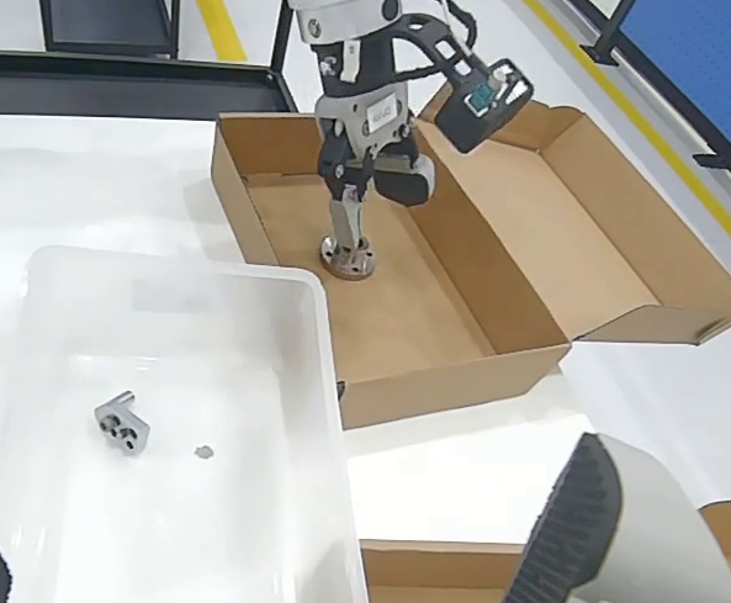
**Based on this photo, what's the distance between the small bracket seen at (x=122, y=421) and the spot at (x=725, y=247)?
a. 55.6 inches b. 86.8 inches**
b. 86.8 inches

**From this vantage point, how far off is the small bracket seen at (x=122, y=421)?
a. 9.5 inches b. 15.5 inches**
b. 15.5 inches

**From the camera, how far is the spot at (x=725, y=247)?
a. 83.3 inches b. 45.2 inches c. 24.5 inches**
a. 83.3 inches

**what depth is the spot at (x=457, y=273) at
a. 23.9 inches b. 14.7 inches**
a. 23.9 inches

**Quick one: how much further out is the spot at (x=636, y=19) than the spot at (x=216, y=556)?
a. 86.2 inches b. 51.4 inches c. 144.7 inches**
a. 86.2 inches

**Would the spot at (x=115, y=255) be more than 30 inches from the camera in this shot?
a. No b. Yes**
a. No

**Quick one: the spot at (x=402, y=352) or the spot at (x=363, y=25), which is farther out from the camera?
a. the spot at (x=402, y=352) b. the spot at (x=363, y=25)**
a. the spot at (x=402, y=352)

